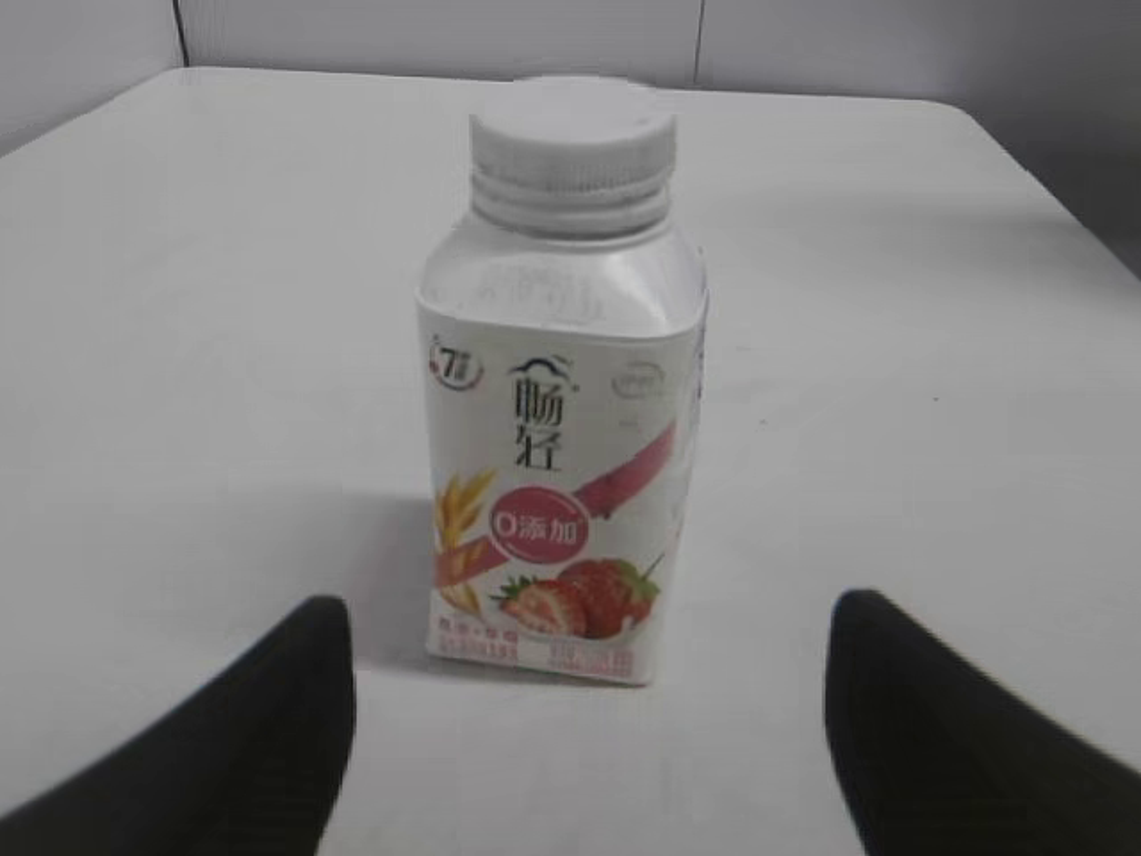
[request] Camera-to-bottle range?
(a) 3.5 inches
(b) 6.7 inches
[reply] b
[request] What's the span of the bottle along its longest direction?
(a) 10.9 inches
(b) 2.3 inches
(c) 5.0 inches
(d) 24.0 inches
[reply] c
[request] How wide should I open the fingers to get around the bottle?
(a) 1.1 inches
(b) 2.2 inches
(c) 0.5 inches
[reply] b
